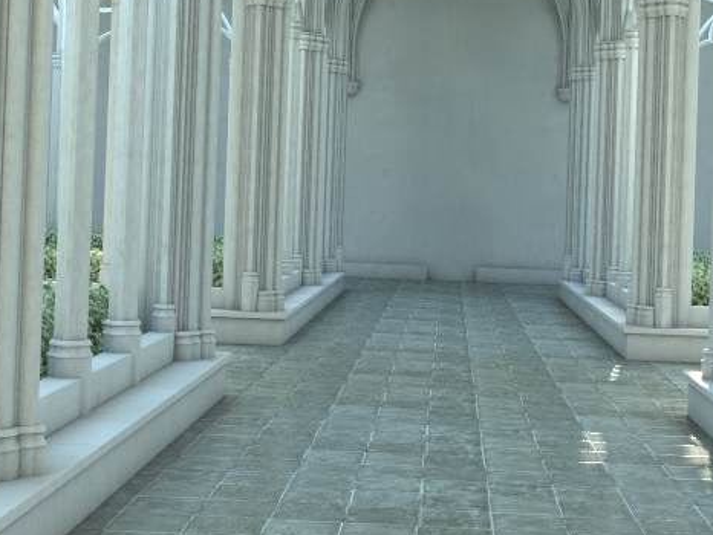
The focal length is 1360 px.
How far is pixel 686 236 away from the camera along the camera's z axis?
49.7 ft

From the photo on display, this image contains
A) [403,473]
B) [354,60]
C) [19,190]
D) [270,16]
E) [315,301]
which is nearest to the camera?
[19,190]

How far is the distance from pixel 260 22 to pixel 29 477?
9553 millimetres

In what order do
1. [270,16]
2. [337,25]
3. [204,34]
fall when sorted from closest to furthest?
[204,34]
[270,16]
[337,25]

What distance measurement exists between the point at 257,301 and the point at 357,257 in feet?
42.4

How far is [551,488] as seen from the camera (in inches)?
323

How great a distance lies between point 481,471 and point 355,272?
767 inches

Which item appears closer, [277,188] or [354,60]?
[277,188]

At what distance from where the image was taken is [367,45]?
27.9 meters

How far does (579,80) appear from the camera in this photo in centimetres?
2311

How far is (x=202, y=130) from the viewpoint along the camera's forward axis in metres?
10.8

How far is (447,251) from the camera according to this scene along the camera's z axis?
28.1 metres

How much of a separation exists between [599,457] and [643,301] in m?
6.25

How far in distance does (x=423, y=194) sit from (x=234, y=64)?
12954mm

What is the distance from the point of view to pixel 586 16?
75.2ft

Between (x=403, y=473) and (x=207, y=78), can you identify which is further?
(x=207, y=78)

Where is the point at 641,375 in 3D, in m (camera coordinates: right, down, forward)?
(2.86, 1.08, 13.69)

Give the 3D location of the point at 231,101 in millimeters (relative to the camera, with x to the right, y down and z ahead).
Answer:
(-1427, -1902, 15451)

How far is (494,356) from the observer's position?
14.8 meters

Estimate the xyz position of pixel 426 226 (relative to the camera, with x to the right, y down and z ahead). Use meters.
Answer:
(1.44, -0.85, 28.06)

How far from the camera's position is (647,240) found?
15.2m

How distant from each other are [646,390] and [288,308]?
491 cm
